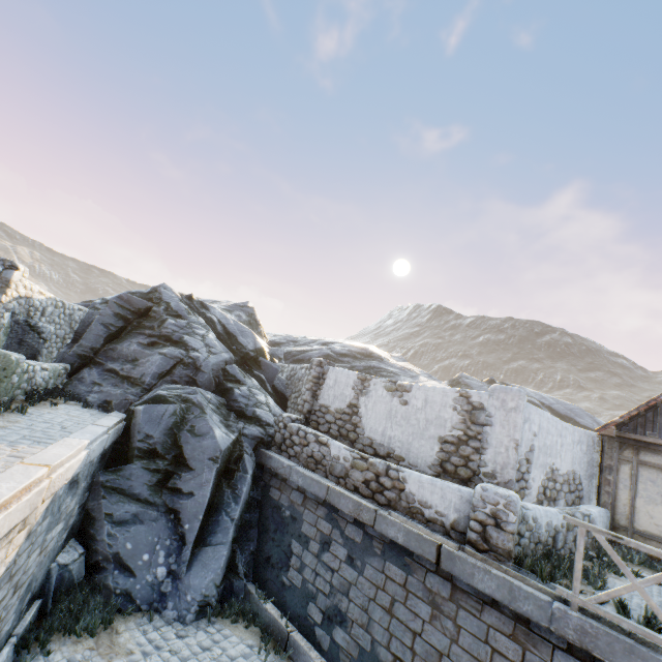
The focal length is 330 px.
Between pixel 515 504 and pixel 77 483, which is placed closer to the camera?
pixel 515 504

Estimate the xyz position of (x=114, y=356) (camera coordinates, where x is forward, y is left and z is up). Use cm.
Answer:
(1128, 739, -86)

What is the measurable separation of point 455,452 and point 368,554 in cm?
289

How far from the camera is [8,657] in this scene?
206 inches

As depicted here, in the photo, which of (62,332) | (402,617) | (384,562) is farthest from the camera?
(62,332)

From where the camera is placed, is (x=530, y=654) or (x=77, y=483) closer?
(x=530, y=654)

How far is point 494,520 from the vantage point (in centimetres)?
579

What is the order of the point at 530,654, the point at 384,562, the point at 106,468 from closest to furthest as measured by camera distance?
the point at 530,654, the point at 384,562, the point at 106,468

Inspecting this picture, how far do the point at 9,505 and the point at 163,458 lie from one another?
5.22 m

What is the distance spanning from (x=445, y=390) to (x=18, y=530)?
796 cm

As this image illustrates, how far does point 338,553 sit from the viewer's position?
736cm

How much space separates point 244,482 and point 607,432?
990 centimetres

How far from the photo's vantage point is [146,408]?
8.64 metres

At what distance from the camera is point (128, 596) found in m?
7.05

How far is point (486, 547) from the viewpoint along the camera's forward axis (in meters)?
5.74

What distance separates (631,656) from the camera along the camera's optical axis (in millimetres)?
4168

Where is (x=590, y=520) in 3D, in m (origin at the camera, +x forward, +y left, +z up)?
(8.14, -6.37, -4.67)

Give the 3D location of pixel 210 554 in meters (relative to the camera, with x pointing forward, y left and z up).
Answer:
(7.85, 2.86, -5.31)

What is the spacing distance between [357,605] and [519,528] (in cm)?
353

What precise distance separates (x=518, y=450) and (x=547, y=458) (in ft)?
5.21

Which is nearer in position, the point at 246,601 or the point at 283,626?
the point at 283,626

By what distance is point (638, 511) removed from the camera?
8.70 m

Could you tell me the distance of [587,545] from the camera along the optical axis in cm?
802
